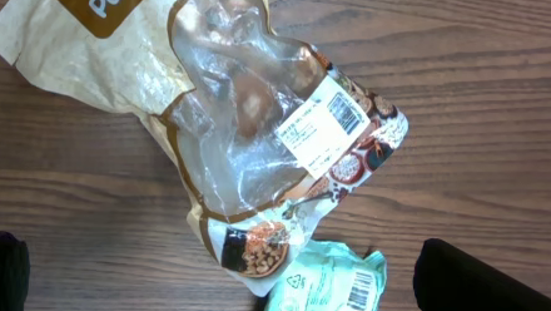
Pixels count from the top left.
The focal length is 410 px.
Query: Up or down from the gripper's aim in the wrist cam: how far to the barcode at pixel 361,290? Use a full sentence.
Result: Measured in the wrist cam image, the barcode at pixel 361,290's vertical distance from the end effector's aim line is 14.6cm down.
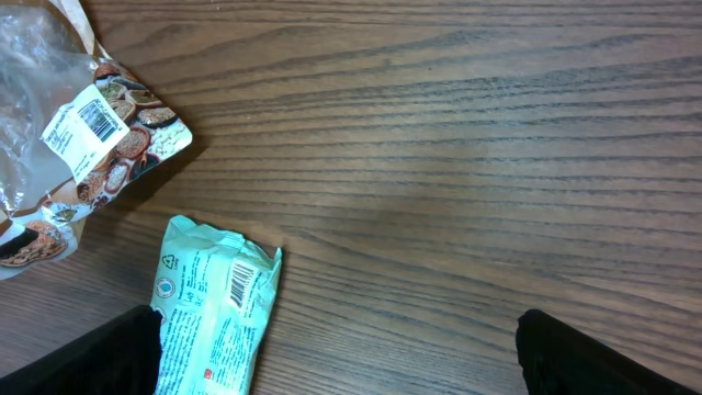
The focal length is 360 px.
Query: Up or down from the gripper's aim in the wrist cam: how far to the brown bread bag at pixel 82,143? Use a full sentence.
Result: Measured in the wrist cam image, the brown bread bag's vertical distance from the end effector's aim line is 1.4cm up.
